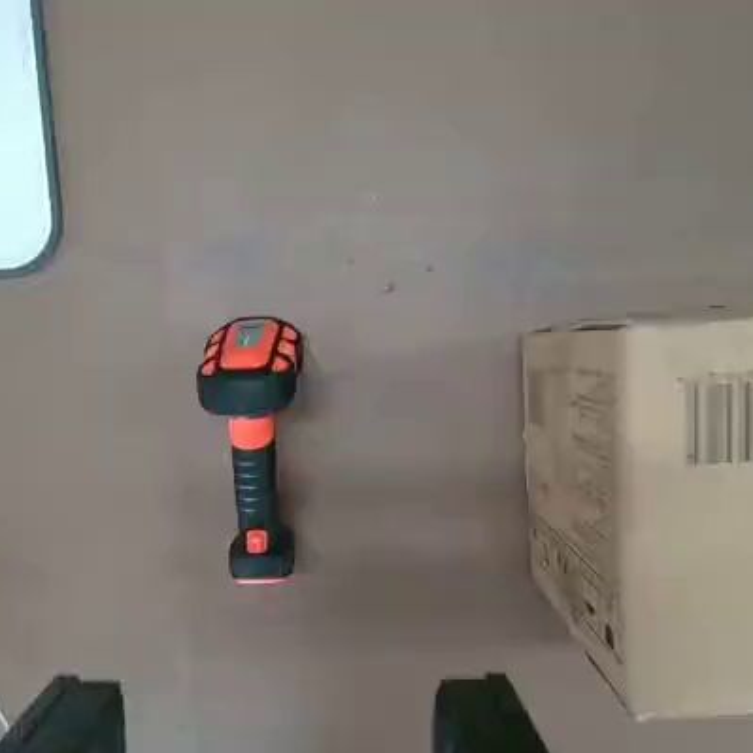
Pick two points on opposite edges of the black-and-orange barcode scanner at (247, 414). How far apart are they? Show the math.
Real size ~ 20.2 cm
Edges: (240, 582), (252, 318)
Size in the image = sqrt((252 - 240)**2 + (582 - 318)**2) = 264 px
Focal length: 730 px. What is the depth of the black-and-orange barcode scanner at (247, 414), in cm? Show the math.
Depth = focal length * real size / size in the image = 730 * 20.2 / 264 = 55.9 cm
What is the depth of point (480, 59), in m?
0.543
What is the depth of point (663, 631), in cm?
36.4
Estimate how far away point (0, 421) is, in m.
0.605
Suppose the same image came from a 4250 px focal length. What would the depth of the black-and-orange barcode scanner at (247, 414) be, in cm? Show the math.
Depth = focal length * real size / size in the image = 4250 * 20.2 / 264 = 325.2 cm
